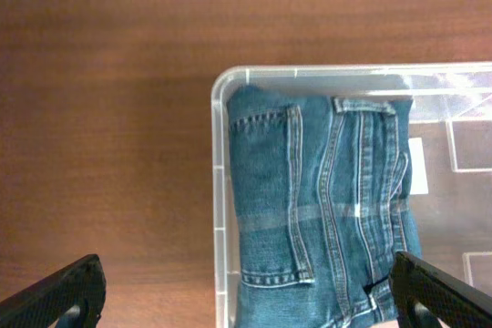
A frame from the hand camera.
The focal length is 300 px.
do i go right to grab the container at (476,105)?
yes
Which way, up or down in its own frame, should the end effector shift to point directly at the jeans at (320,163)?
down
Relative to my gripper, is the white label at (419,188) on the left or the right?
right
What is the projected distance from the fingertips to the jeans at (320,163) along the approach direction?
approx. 17.6 cm
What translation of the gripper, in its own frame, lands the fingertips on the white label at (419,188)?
22.2 cm right, 12.5 cm down and 26.3 cm forward
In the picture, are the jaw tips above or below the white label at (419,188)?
below
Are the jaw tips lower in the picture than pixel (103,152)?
yes
